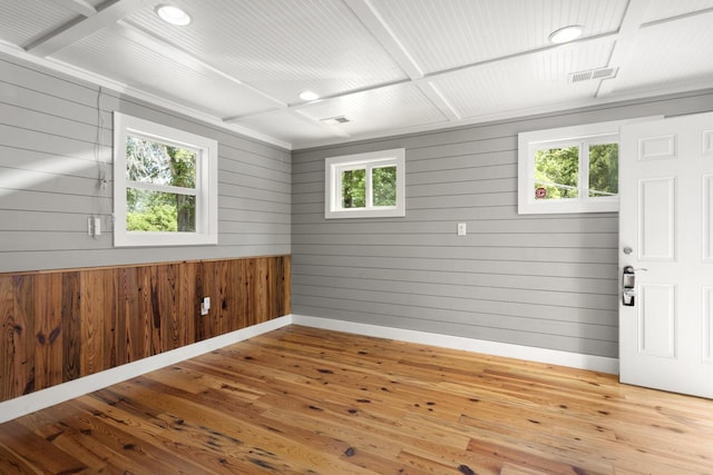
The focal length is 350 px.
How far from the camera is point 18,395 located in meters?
2.40

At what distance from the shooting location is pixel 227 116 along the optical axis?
12.5 feet

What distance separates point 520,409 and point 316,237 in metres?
3.10

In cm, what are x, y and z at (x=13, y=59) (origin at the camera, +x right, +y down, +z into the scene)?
(-234, -122, 240)

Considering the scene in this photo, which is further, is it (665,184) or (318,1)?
(665,184)

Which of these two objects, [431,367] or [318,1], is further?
[431,367]

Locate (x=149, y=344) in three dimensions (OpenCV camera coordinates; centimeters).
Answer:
(-189, 98, 322)

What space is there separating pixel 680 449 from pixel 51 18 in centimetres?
448

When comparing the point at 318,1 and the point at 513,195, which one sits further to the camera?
the point at 513,195

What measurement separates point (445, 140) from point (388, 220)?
1.12 metres

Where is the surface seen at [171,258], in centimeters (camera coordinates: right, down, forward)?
(-181, 21, 342)

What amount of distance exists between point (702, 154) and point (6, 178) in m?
5.08

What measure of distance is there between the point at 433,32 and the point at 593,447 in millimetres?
2693

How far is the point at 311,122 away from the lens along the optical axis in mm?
3945

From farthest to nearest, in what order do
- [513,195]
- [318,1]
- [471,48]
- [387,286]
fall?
[387,286] → [513,195] → [471,48] → [318,1]

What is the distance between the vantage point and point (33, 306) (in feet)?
8.15

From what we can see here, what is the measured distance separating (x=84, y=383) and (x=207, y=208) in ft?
6.11

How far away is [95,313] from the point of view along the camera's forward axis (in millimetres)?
2830

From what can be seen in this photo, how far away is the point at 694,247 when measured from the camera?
2760 millimetres

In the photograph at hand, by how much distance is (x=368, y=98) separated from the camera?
3.25m

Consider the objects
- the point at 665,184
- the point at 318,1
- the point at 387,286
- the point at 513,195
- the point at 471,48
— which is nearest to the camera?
the point at 318,1

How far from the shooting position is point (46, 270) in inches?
101

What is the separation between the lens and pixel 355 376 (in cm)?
312
